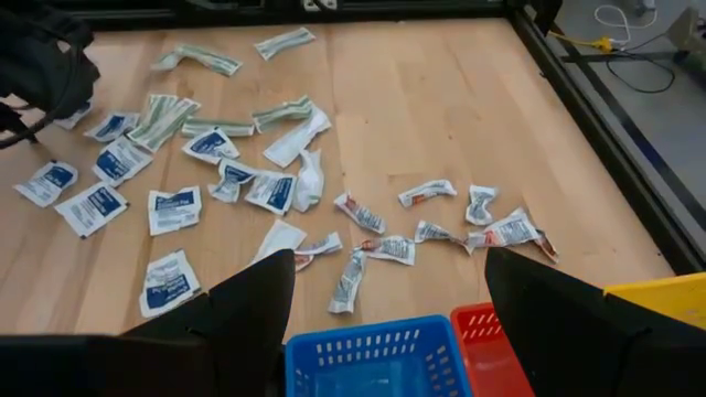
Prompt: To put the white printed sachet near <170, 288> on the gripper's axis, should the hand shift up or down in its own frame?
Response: down

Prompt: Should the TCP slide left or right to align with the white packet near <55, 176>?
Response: left

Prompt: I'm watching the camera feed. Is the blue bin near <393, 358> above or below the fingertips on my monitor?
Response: Below

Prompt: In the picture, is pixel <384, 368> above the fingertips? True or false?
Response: False

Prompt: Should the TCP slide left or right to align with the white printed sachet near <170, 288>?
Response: left

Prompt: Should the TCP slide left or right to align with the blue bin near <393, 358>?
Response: right

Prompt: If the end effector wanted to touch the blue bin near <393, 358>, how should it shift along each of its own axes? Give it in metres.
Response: 0.019 right, 0.157 down, 0.120 forward

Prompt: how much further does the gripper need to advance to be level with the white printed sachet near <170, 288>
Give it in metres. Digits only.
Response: 0.164

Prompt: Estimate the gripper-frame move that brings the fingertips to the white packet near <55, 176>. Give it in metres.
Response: 0.323 left, 0.051 down, 0.258 forward

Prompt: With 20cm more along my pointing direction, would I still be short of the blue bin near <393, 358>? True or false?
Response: False

